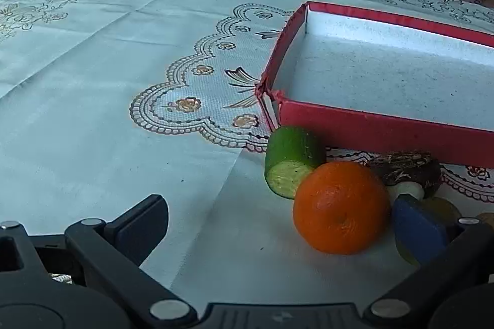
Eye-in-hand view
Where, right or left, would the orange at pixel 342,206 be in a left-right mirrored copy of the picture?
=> Left.
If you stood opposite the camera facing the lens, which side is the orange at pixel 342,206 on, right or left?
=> Left.
